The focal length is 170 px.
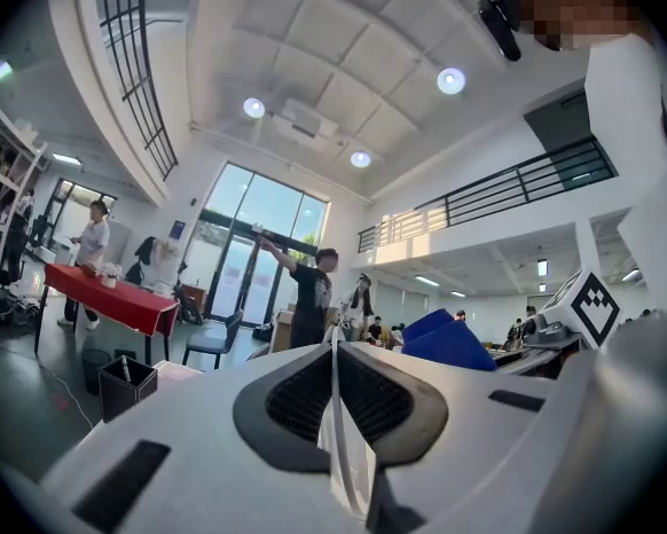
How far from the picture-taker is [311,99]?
342.4 cm

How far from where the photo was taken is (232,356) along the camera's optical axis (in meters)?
2.391

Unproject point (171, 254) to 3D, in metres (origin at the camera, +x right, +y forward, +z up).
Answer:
(-3.664, 3.066, 0.228)

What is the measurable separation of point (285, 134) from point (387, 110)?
280.8cm

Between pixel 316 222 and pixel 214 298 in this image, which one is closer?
pixel 214 298

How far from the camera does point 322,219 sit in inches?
211.41

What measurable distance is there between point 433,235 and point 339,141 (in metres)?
3.932

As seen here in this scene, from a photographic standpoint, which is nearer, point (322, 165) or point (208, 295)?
point (208, 295)

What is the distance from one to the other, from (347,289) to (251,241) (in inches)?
122.23

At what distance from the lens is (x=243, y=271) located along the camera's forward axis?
4.162 meters

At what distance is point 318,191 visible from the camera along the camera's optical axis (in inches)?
206.68

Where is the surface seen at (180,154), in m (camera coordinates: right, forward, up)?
(-4.102, 3.178, 2.978)

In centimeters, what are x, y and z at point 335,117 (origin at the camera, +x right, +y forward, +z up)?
(6.4, 392.9, 420.9)

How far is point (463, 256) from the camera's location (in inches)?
115.91

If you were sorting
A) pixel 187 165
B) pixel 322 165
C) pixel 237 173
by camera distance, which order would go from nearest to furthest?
pixel 187 165 → pixel 237 173 → pixel 322 165

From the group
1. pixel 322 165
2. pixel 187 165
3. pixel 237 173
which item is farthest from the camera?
pixel 322 165

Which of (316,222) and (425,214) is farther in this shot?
(316,222)

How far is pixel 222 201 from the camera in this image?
4.006m

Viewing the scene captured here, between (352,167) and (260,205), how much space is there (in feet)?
11.186

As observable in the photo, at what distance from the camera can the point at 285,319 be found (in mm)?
3220

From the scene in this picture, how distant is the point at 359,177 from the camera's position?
5.894 meters

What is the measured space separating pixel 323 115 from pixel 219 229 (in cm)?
387.7

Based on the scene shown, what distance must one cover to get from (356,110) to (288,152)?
2.363m
